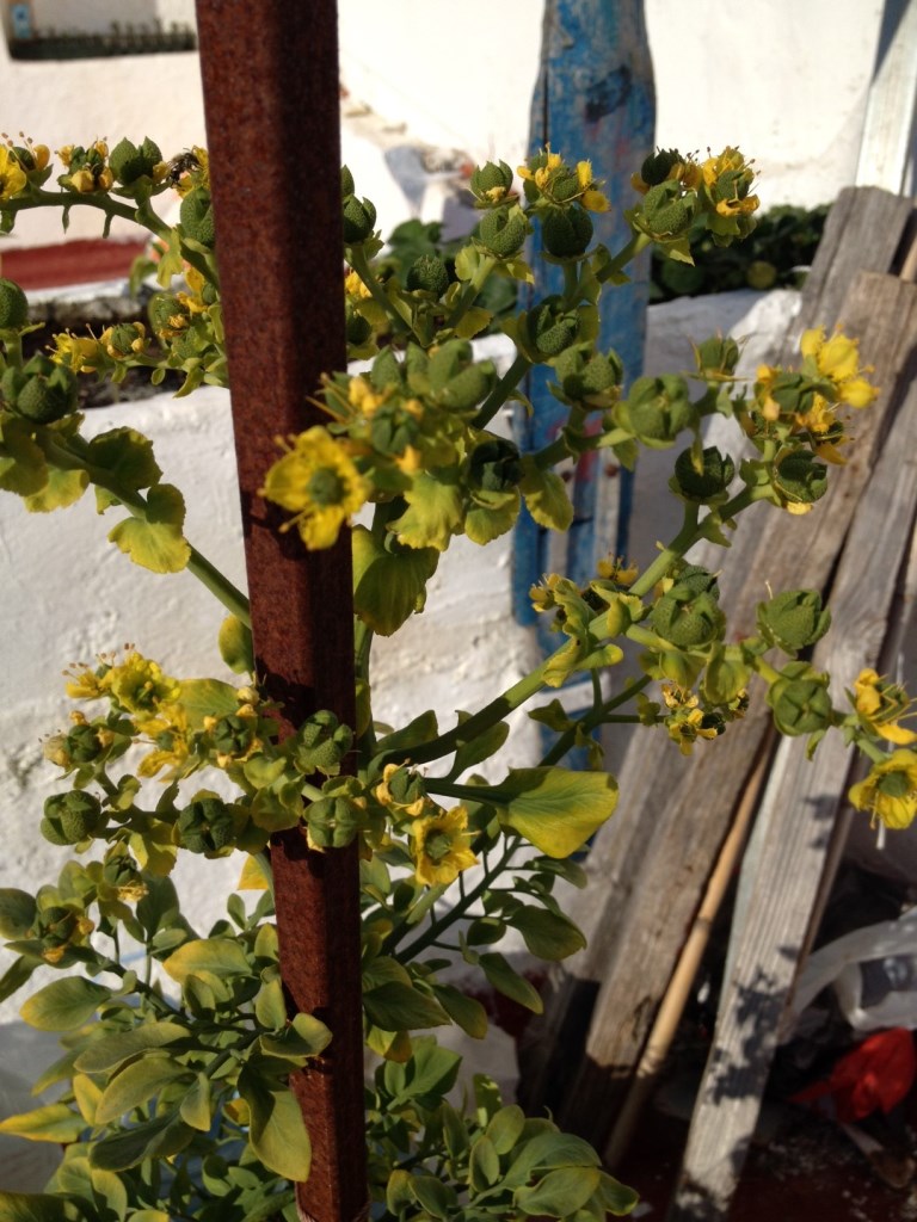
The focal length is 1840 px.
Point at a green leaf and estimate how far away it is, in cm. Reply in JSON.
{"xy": [555, 806], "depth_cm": 30.0}
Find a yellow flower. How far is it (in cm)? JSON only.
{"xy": [315, 487], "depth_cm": 23.2}
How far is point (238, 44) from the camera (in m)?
0.244
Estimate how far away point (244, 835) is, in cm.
28.7
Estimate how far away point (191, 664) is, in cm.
56.4
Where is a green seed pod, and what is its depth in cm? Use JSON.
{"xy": [800, 701], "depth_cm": 27.6}
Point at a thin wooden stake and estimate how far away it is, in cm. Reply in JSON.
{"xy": [689, 964], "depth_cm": 60.7}
